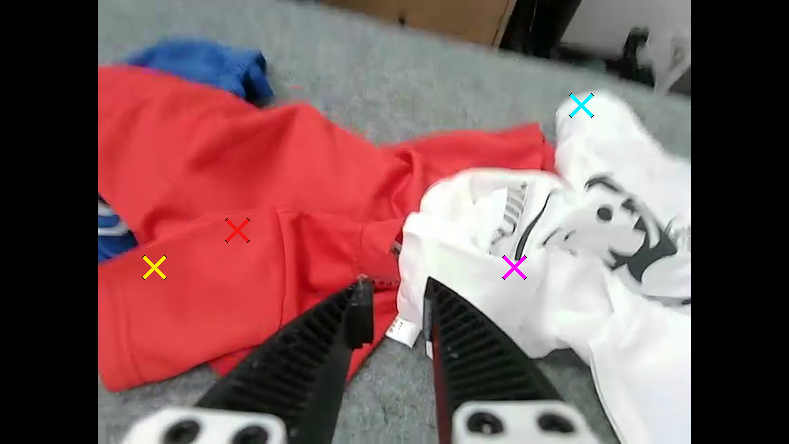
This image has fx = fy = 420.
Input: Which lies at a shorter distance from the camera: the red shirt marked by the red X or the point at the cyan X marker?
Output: the red shirt marked by the red X
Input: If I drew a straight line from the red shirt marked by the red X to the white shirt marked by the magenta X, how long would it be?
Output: 14.5 centimeters
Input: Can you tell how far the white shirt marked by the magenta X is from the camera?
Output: 21.3 centimeters
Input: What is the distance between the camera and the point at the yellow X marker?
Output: 21.6 centimeters
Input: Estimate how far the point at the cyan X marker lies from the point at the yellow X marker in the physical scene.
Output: 31.4 centimeters
